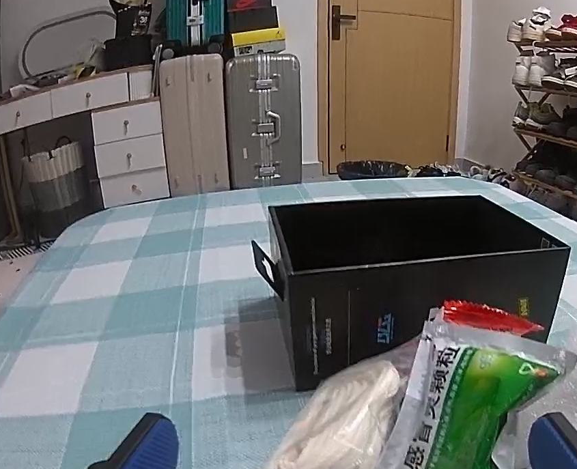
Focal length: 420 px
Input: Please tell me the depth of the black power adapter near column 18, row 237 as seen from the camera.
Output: This photo doesn't show any black power adapter.
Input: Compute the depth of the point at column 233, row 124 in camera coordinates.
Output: Around 1.92 m.
